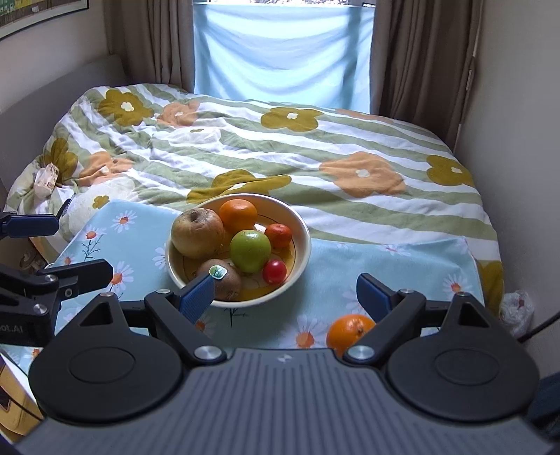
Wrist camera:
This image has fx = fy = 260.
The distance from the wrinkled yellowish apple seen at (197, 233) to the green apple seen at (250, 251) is 7.1 cm.
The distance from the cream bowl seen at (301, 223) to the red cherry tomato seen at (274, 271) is 8.7 cm.
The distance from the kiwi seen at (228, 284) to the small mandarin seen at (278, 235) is 10.2 cm.
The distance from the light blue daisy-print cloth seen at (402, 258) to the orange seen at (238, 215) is 25.8 cm.
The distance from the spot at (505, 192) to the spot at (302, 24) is 134.3 cm.
